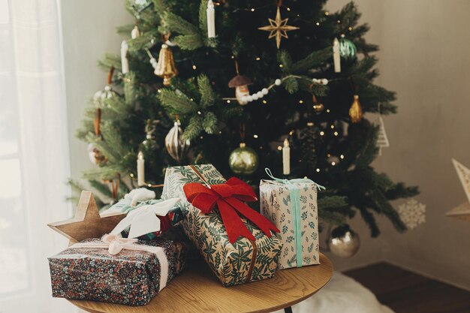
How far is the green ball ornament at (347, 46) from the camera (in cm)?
166.0
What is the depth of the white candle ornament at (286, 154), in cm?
144.8
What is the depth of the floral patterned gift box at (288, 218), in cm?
107.6
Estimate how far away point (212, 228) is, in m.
0.987
